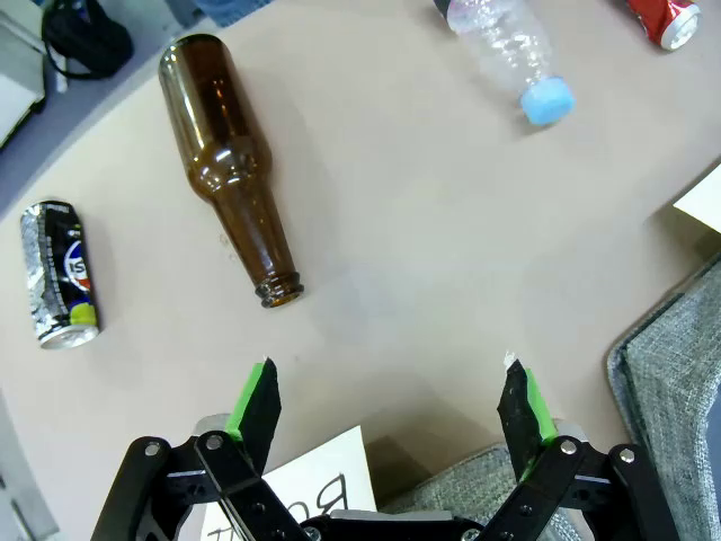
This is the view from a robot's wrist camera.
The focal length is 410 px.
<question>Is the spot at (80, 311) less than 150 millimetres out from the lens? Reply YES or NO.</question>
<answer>NO</answer>
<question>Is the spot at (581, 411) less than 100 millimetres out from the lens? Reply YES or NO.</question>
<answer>NO</answer>
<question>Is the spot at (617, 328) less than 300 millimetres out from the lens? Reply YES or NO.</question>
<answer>YES</answer>
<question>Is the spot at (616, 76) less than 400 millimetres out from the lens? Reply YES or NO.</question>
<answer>YES</answer>
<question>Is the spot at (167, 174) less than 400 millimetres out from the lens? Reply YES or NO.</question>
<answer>YES</answer>
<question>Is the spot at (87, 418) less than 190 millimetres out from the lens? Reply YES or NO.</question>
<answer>NO</answer>
